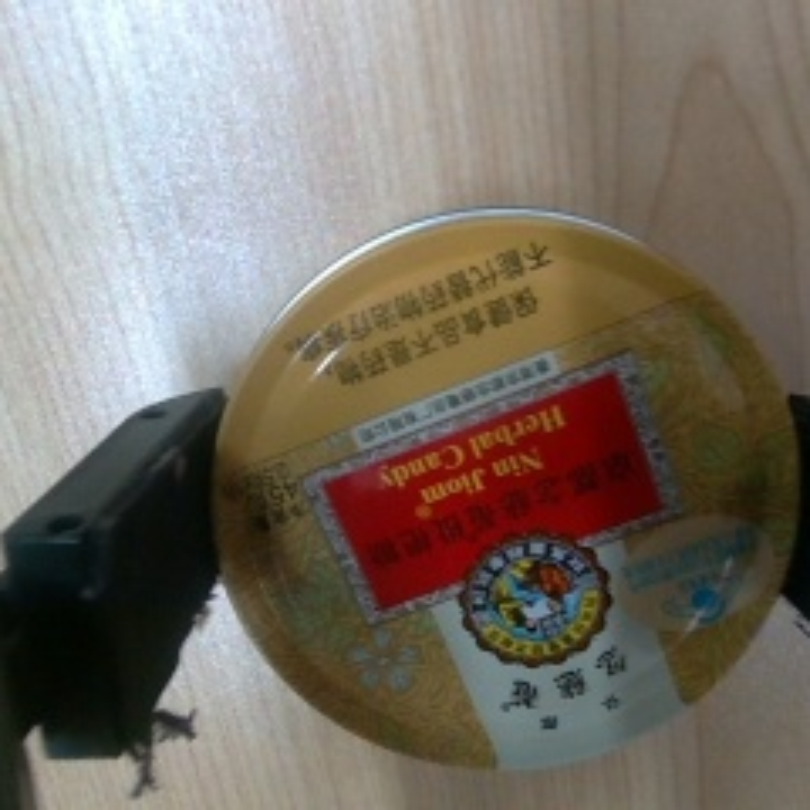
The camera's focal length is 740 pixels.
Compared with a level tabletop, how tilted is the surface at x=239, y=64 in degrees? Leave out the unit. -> 0
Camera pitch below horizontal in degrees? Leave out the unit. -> 76
